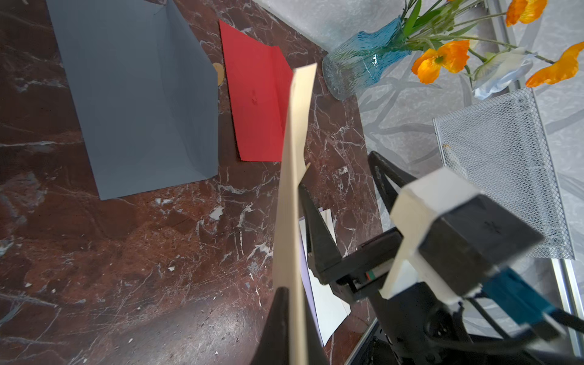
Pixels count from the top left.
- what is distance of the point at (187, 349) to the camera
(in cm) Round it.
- 23 cm
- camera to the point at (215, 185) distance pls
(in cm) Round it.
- 28 cm
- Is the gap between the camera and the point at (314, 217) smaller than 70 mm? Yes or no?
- No
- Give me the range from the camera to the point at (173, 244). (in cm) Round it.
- 24 cm
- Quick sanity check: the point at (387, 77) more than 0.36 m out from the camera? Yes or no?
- Yes
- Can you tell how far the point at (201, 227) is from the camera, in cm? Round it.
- 26 cm
